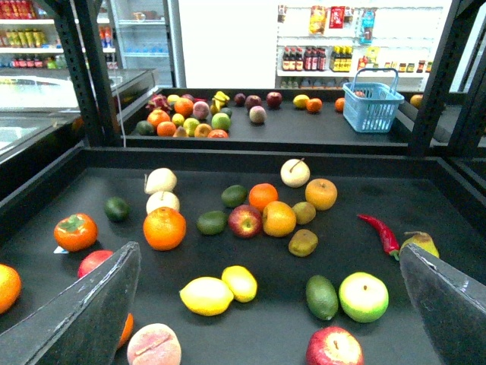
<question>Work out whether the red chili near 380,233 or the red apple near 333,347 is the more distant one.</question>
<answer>the red chili</answer>
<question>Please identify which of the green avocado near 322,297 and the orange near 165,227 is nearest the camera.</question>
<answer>the green avocado</answer>
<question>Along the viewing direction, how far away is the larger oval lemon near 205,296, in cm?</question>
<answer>53.7 centimetres</answer>
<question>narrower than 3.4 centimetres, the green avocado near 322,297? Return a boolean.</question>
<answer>false</answer>
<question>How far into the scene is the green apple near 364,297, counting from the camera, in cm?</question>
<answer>52.0 centimetres</answer>
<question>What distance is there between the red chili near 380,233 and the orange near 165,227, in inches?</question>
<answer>20.0 inches</answer>
